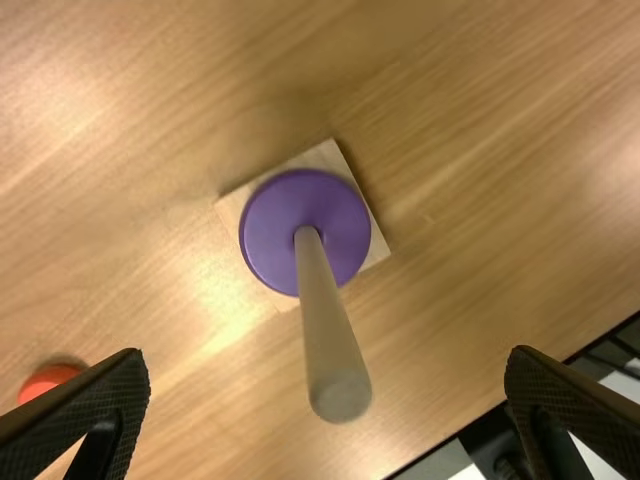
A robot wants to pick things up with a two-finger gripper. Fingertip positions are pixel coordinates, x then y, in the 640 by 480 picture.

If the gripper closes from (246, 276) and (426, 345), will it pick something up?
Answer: Yes

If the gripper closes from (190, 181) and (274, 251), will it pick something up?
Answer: No

